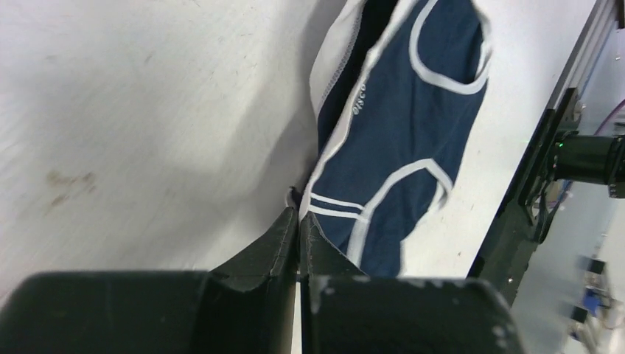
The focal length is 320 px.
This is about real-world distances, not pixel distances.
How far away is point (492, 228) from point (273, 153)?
326 millimetres

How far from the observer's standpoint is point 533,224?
1.449 feet

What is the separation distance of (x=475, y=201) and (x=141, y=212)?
0.31 m

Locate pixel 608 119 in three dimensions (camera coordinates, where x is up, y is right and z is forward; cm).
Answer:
(11.6, 55.6, 58.9)

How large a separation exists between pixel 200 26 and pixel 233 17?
0.02 m

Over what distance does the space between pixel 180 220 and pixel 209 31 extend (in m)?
0.09

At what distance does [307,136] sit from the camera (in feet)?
0.62

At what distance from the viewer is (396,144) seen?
0.22 metres

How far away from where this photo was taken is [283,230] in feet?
0.36

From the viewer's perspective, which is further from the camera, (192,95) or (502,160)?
(502,160)

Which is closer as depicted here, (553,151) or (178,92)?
(178,92)

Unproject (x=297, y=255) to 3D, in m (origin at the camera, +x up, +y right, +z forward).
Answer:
(-0.027, -0.005, 0.116)

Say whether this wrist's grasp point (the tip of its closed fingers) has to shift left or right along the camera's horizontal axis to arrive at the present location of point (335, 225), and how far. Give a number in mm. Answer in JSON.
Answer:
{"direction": "right", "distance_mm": 20}

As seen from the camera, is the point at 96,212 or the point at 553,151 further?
the point at 553,151

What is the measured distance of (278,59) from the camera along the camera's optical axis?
0.554ft

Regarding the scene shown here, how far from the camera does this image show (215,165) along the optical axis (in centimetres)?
15.9

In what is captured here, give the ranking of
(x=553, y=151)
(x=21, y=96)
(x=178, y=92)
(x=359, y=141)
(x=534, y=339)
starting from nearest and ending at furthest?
1. (x=21, y=96)
2. (x=178, y=92)
3. (x=359, y=141)
4. (x=553, y=151)
5. (x=534, y=339)

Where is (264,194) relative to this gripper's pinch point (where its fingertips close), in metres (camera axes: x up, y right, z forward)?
(0.010, -0.021, 0.029)

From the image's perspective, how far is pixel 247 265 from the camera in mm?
81

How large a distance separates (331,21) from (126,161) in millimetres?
133

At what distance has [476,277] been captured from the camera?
0.37m

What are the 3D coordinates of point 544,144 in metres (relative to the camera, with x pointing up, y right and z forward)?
(0.048, 0.311, 0.420)

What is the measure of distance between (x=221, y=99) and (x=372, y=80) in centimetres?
9.4

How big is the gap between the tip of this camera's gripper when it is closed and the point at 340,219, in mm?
56

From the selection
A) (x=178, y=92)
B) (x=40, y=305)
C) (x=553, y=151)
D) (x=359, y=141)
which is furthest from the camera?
(x=553, y=151)

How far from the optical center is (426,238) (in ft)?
0.94

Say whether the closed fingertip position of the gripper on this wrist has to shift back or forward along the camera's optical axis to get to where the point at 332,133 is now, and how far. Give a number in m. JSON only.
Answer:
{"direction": "forward", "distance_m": 0.035}
